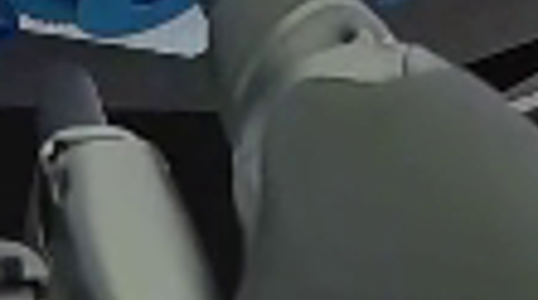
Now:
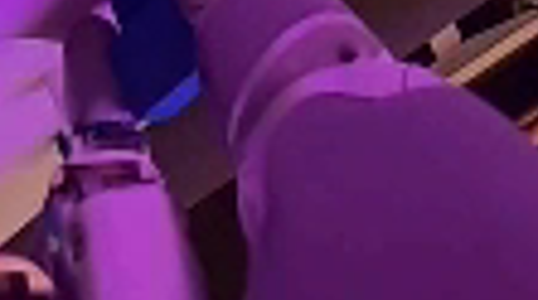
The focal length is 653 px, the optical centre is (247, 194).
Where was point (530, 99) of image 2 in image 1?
out of view
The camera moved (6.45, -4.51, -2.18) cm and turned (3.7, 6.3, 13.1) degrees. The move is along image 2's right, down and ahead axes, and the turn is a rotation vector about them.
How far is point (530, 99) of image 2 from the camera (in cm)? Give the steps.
Same point in image 1: out of view, so can't triangulate
Estimated depth ≈ 180.7 cm
